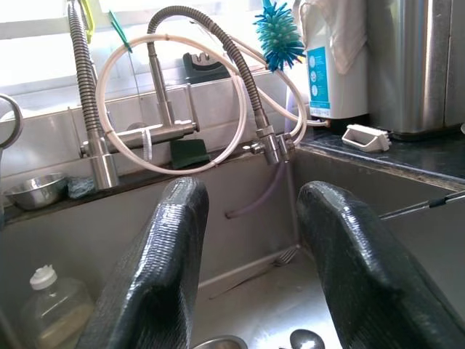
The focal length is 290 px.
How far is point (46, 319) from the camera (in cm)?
35.9
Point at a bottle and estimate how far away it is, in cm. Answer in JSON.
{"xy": [55, 315], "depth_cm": 36.5}
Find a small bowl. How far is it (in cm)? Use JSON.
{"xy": [41, 192], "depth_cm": 40.4}
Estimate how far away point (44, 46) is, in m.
0.487
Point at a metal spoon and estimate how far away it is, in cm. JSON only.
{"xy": [302, 338], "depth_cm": 39.3}
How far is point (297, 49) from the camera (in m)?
0.386
